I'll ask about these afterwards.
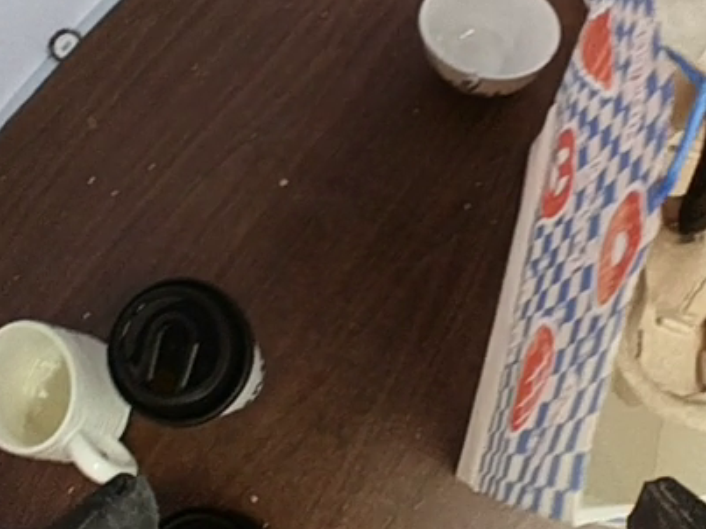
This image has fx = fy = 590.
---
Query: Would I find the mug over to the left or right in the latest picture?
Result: left
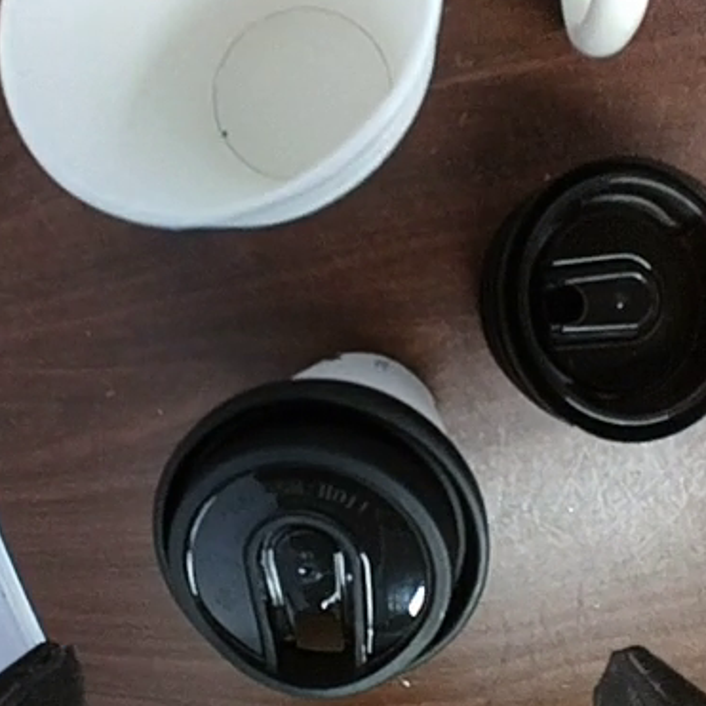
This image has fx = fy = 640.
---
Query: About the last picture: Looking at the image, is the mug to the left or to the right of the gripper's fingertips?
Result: left
